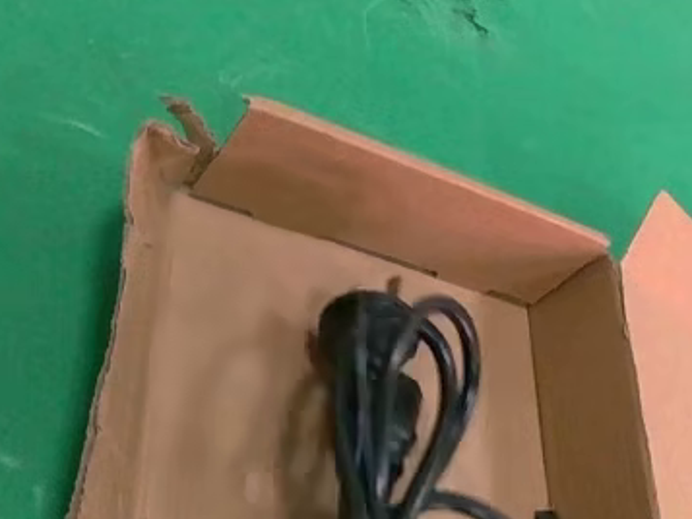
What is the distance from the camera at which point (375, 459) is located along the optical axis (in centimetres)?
23.0

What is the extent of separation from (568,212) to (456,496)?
0.624 ft

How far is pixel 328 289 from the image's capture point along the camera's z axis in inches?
11.87

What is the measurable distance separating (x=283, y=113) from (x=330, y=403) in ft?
0.351

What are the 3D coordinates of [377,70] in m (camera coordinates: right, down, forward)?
(0.016, -0.093, 0.373)

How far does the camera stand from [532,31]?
1.521 feet

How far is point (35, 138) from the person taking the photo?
264 millimetres

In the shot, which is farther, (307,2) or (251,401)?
(307,2)

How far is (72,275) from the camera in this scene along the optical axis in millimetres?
252

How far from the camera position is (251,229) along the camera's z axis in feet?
0.960

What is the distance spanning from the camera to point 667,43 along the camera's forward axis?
1.854 ft

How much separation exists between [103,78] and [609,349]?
0.230 meters

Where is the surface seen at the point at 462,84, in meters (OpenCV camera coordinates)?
(0.063, -0.094, 0.405)

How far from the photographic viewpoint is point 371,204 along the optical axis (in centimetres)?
29.2

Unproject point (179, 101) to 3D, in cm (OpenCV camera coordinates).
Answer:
(-5.3, -5.0, 24.7)

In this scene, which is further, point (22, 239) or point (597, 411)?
point (597, 411)

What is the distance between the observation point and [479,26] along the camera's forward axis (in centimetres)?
43.6

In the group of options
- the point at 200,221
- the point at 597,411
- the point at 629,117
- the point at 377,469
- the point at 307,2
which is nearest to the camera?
the point at 377,469

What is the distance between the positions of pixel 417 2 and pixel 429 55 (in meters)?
0.035

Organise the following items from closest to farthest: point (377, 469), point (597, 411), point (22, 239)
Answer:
point (377, 469) < point (22, 239) < point (597, 411)

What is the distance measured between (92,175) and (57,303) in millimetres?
49

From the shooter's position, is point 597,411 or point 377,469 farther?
point 597,411

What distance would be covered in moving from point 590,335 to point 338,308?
12.4cm
